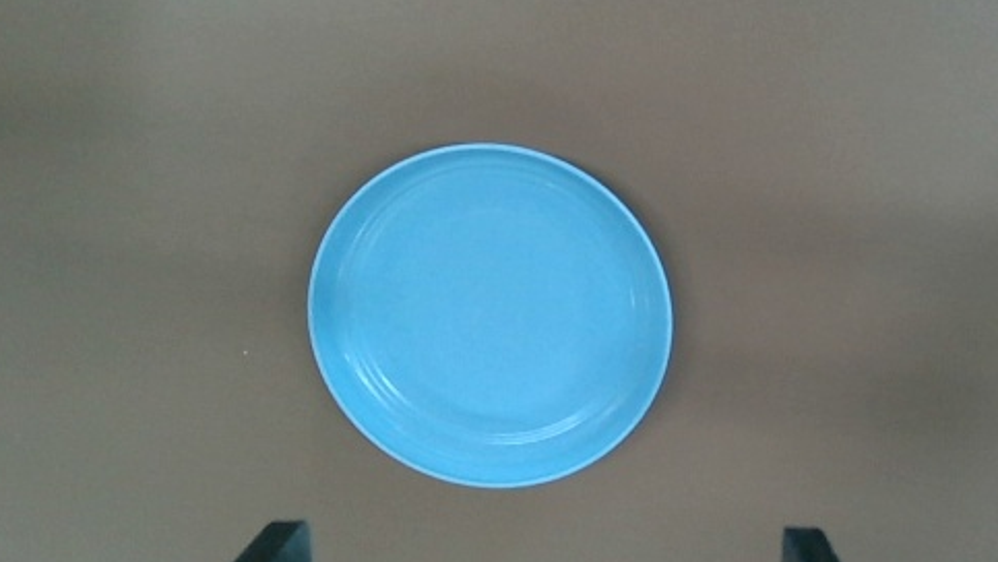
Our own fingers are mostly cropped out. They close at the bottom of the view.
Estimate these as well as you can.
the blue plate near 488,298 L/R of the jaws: left
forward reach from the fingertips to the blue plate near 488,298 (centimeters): 29.1
